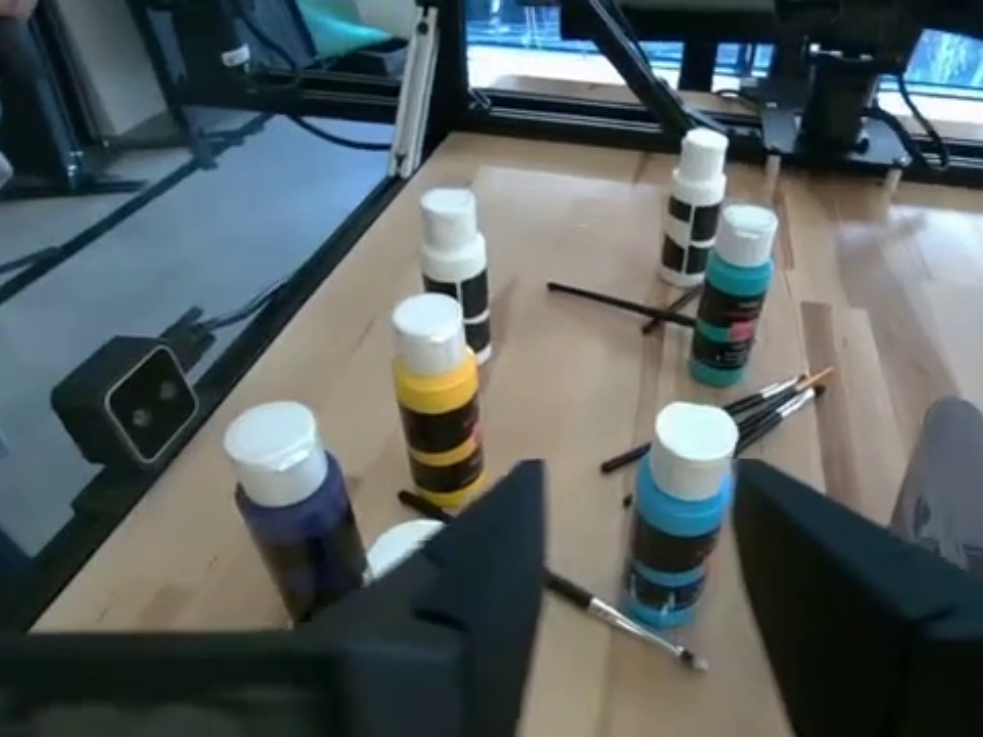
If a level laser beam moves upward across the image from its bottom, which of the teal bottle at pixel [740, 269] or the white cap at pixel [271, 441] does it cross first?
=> the white cap
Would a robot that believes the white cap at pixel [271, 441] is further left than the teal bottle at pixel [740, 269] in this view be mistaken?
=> no
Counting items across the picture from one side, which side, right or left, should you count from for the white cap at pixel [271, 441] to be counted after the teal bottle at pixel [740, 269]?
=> right
